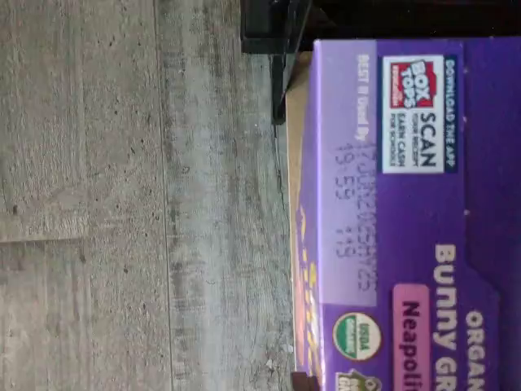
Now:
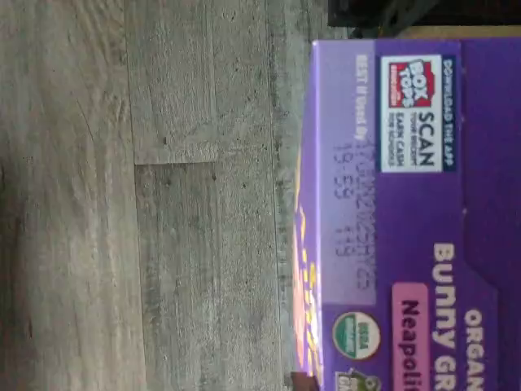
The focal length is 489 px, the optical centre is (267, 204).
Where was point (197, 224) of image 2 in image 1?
[58, 325]
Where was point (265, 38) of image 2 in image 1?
[156, 70]
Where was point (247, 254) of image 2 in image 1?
[130, 368]
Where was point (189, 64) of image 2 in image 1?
[50, 106]
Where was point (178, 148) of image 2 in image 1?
[34, 220]
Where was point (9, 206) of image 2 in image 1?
out of view
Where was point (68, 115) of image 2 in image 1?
out of view
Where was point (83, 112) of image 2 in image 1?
out of view
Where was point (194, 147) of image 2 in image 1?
[55, 219]
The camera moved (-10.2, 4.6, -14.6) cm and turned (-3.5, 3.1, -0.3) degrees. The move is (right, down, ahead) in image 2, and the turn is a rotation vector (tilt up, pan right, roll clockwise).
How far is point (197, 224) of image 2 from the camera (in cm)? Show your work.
Same point in image 1: (58, 325)
Lens distortion: small
Without the rotation = (58, 325) rotated by (3.5, -3.1, 0.3) degrees = (28, 295)
Shift in x = 28 − 197 = -169 px
Pixels from centre = 28 − 267 = -239 px
Depth = (focal length × move right − pixels from centre × move ahead) ÷ shift = (489 × (-10.2) − (-239) × (-14.6)) ÷ (-169) = (-4987.8 − 3489.4) ÷ (-169) = -8477.2 ÷ (-169) = 50.2 cm
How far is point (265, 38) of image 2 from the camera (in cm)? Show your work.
Same point in image 1: (156, 70)
Lens distortion: small
Without the rotation = (156, 70) rotated by (3.5, -3.1, 0.3) degrees = (126, 34)
Shift in x = 126 − 265 = -139 px
Pixels from centre = 126 − 267 = -141 px
Depth = (focal length × move right − pixels from centre × move ahead) ÷ shift = (489 × (-10.2) − (-141) × (-14.6)) ÷ (-139) = (-4987.8 − 2058.6) ÷ (-139) = -7046.4 ÷ (-139) = 50.7 cm
